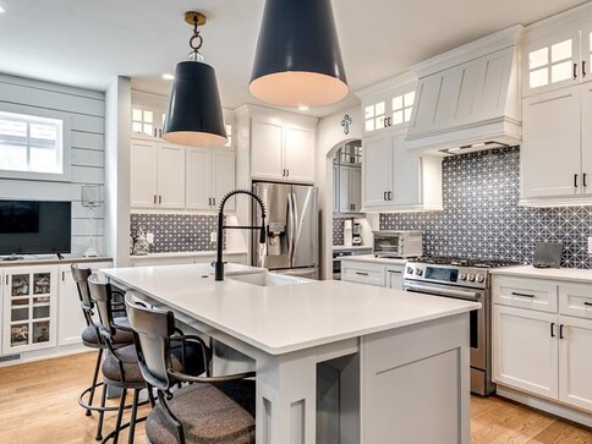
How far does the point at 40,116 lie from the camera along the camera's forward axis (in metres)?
4.56

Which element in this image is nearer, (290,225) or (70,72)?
(70,72)

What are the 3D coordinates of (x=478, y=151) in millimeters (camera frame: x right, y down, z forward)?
(1676, -649, 3703)

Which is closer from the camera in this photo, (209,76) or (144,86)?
(209,76)

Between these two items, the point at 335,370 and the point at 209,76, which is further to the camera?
the point at 209,76

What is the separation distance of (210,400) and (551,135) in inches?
112

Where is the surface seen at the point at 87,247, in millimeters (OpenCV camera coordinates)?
(-2274, 281, 4713)

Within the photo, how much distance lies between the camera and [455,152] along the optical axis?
12.4ft

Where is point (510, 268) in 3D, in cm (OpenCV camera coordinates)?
(163, 35, 305)

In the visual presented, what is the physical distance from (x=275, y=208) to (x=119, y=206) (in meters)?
1.74

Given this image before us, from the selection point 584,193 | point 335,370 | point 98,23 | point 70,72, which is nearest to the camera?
point 335,370

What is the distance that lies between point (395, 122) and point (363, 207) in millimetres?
961

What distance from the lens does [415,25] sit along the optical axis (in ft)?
10.2

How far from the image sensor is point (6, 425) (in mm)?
2876

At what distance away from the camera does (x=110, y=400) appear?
3138 millimetres

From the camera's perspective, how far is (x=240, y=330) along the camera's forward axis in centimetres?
135

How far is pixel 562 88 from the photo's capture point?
2837 millimetres

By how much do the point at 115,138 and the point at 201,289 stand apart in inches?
112

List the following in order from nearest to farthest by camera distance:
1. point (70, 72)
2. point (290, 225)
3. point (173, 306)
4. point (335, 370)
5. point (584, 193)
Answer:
point (335, 370), point (173, 306), point (584, 193), point (70, 72), point (290, 225)

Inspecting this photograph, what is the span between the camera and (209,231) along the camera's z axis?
18.0ft

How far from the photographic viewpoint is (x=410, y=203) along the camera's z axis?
4.03 metres

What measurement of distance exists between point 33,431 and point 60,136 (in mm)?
3083

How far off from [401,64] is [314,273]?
2.79 meters
